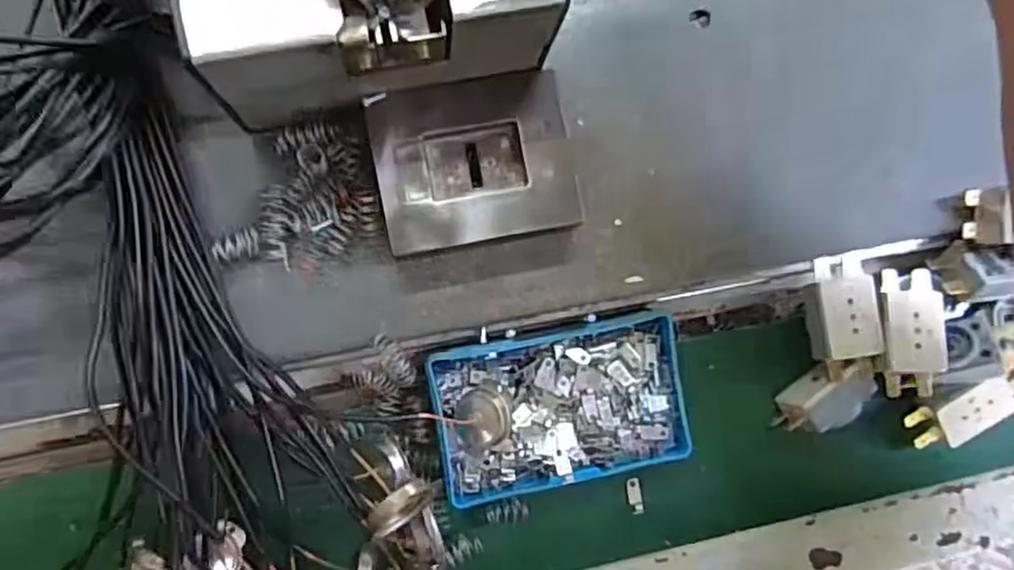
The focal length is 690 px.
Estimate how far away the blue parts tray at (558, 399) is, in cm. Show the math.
Endpoints: (438, 434), (682, 386)
Physical size ≈ 11.6 cm
Apparent size = √((682 - 438)² + (434 - 386)²) = 249 px
Depth = focal length × physical size / apparent size = 690 × 11.6 / 249 = 32.1 cm
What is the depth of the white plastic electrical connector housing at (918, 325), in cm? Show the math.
Endpoints: (917, 268), (923, 398)
Physical size ≈ 6.1 cm
Apparent size = √((923 - 917)² + (398 - 268)²) = 130 px
Depth = focal length × physical size / apparent size = 690 × 6.1 / 130 = 32.4 cm
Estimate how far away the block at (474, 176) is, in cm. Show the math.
Endpoints: (376, 180), (570, 146)
Physical size ≈ 8.4 cm
Apparent size = √((570 - 376)² + (180 - 146)²) = 197 px
Depth = focal length × physical size / apparent size = 690 × 8.4 / 197 = 29.4 cm
